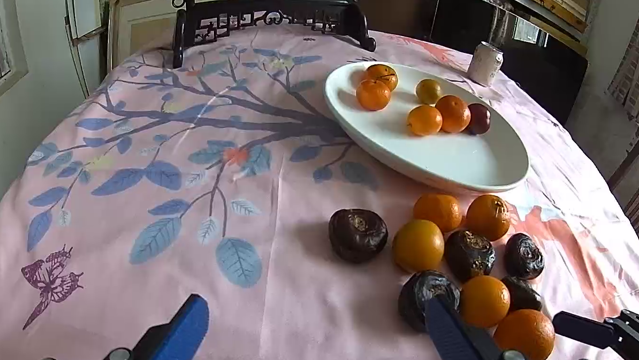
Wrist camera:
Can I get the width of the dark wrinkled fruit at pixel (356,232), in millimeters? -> 40 millimeters
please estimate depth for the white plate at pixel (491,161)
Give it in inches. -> 11.7 inches
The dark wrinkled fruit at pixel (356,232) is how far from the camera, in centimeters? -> 19.1 centimeters
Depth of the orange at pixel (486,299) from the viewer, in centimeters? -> 15.8 centimeters
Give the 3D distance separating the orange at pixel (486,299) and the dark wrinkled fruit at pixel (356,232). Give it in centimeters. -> 9.8 centimeters
